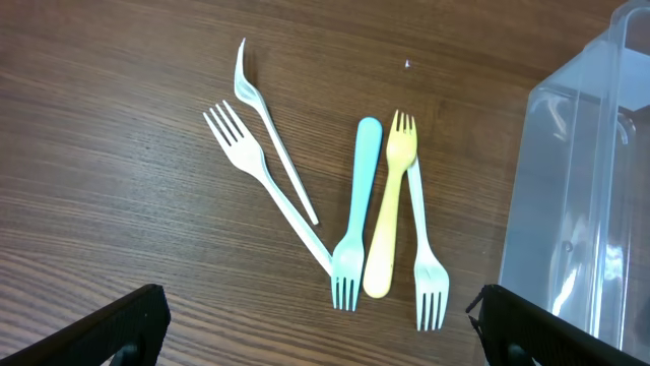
Prompt: On which side of the pale blue fork @ (353, 220) does the gripper appear in the picture, right or left? Return JSON.
Response: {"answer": "left"}

Prompt: Left or right in the image: which way should the white fork @ (429, 290) be moved to line up with the gripper? Return JSON.
Response: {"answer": "left"}

Prompt: To place the white fork @ (429, 290) at the pale blue fork @ (353, 220), would a person move it down or up in the picture? Return JSON.
Response: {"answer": "up"}

